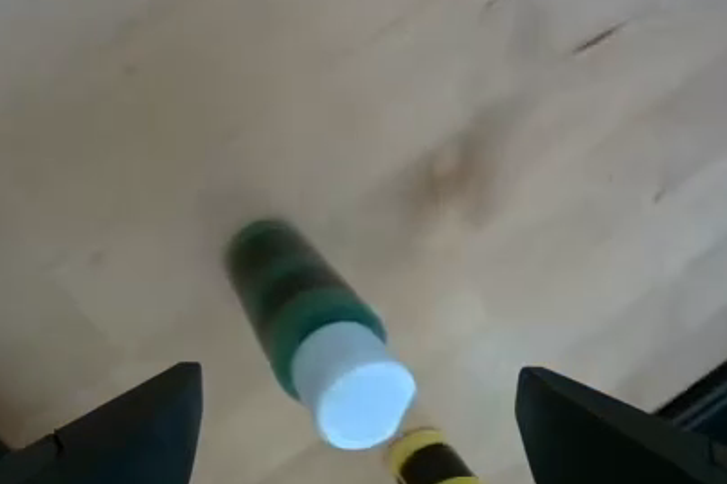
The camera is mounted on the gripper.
width across the green-banded paint bottle: 30 mm
range to the green-banded paint bottle: 154 mm
